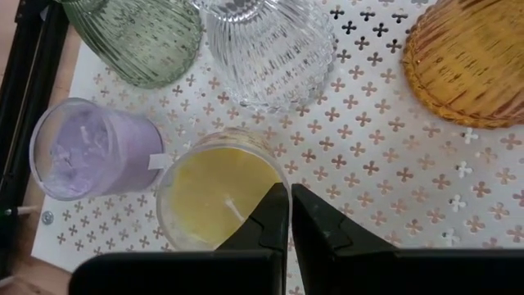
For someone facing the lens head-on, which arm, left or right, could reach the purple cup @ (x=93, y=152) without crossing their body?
Right.
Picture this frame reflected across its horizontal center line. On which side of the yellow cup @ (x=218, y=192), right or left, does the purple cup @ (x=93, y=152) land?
Left.
